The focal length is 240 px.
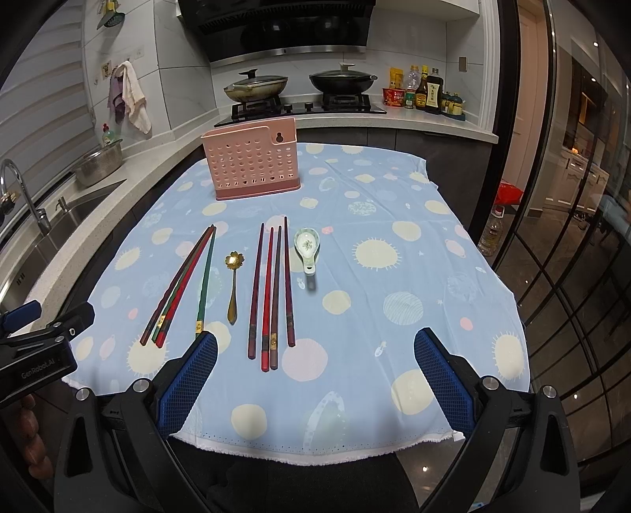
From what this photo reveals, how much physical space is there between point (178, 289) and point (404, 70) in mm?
1588

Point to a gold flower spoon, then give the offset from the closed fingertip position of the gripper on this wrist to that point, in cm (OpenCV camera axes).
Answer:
[234, 286], offset (-11.0, -0.9, 17.9)

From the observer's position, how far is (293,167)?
0.463 meters

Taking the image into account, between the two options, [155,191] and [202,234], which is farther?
[155,191]

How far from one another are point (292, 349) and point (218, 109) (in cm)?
155.0

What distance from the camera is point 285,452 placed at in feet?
0.542

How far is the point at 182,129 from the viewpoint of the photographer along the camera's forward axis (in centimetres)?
85.6

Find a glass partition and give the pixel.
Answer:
(572,237)

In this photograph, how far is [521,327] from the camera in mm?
235

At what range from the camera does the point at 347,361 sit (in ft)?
0.753

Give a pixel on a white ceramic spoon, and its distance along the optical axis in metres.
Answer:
[308, 247], 0.354 metres

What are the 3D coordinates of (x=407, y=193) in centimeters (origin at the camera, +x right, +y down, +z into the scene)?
(18.8, -14.9, 46.8)

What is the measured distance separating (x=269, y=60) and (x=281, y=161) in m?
1.151

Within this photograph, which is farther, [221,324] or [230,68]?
[230,68]

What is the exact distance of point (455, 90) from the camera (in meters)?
0.982

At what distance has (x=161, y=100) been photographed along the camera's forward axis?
2.243 feet

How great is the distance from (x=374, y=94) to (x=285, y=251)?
1.362 metres

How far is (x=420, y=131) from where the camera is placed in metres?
0.832

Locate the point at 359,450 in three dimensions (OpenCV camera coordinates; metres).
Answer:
(0.036, 0.159, 0.164)

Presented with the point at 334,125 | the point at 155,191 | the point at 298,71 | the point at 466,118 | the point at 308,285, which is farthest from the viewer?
the point at 298,71

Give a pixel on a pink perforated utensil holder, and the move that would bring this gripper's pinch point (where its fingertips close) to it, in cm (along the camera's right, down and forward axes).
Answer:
(254,163), offset (-12.2, -23.5, 30.8)
